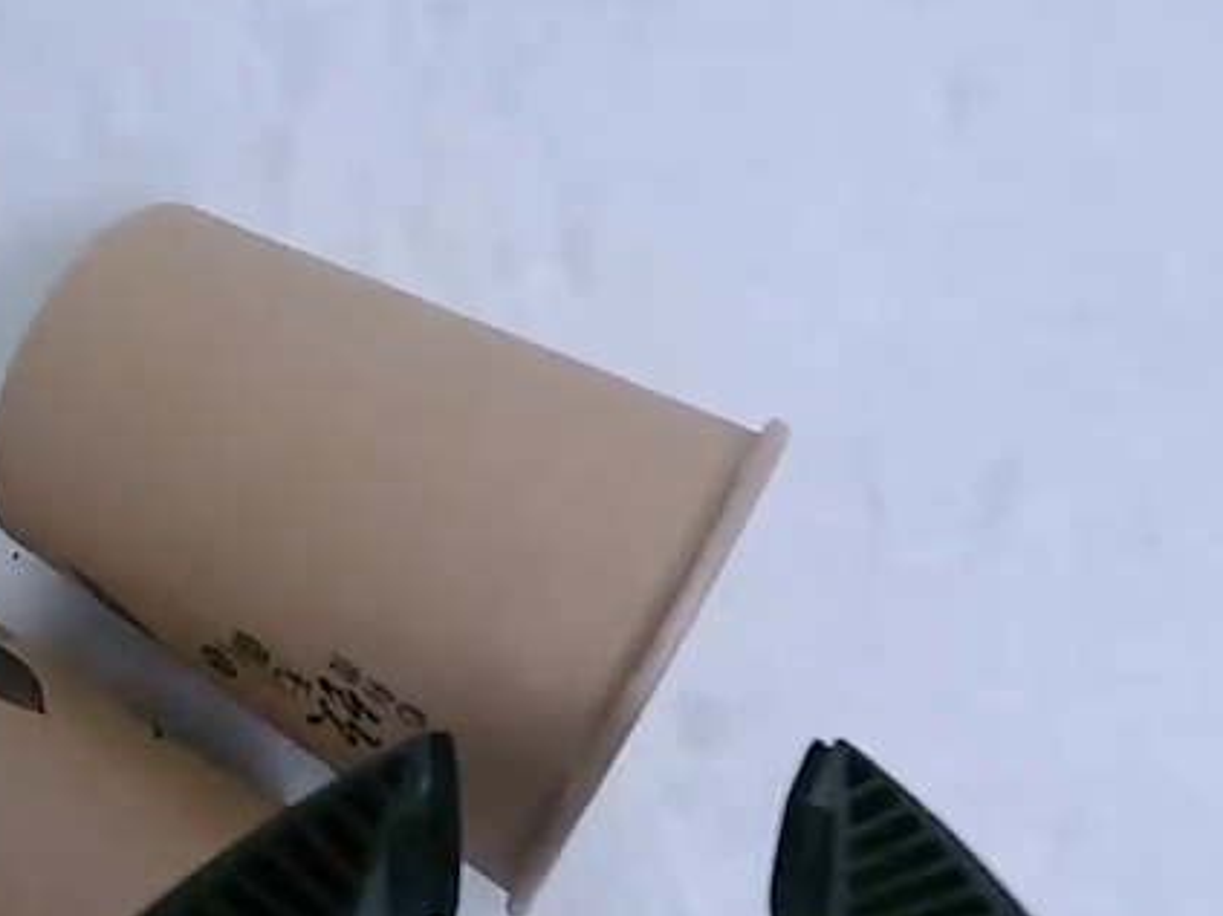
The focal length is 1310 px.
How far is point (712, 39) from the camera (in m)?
0.206
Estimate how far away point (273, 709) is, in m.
0.166
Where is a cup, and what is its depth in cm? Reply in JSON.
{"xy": [342, 593], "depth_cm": 15.0}
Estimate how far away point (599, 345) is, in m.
0.208
